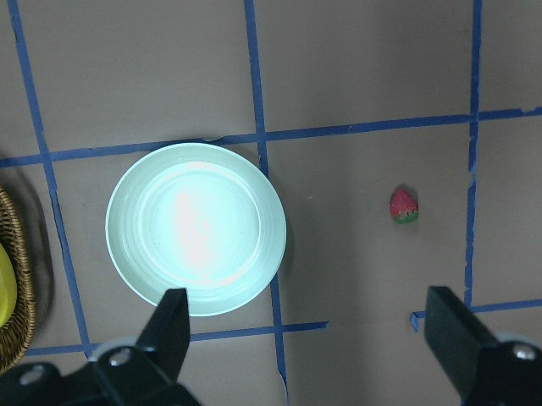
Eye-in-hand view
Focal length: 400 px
Input: how far r the fingers from the plate at 196,222
Use m.
Output: 0.313 m
Input: how far r the fingers from the strawberry
Use m.
Output: 0.312 m
